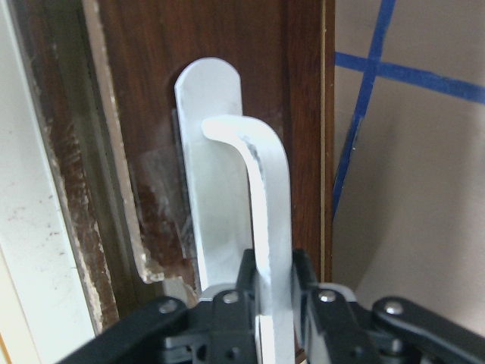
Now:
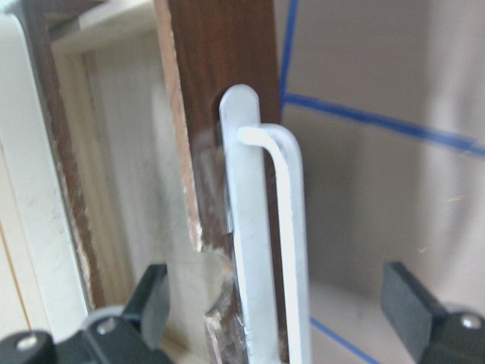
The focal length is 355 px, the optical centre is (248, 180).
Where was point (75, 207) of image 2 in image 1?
[80, 220]
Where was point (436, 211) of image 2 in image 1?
out of view
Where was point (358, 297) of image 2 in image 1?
hidden
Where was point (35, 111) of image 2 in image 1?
[17, 78]
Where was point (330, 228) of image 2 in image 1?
[423, 249]
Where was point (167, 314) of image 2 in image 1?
on the gripper
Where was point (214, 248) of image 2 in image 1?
moved
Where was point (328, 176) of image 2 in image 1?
[431, 180]
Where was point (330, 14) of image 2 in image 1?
out of view
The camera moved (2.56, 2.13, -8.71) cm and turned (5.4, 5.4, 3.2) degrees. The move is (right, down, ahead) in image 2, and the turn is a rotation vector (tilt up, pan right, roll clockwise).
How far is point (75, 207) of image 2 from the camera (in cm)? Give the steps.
Match in image 1: (80, 220)
Lens distortion: small
Corrected for the turn = (80, 220) rotated by (-5.4, -5.4, -3.2) degrees = (37, 268)
Shift in y = 268 − 207 = 61 px
Pixels from centre = 268 − 180 = 88 px
Depth = (focal length × move down − pixels from centre × move ahead) / shift = (355 × 2.13 − 88 × (-8.71)) / 61 = (756.15 − (-766.48)) / 61 = 1522.63 / 61 = 25.0 cm
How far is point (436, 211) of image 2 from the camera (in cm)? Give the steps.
Match in image 1: out of view, so can't triangulate
Estimated depth ≈ 27.9 cm
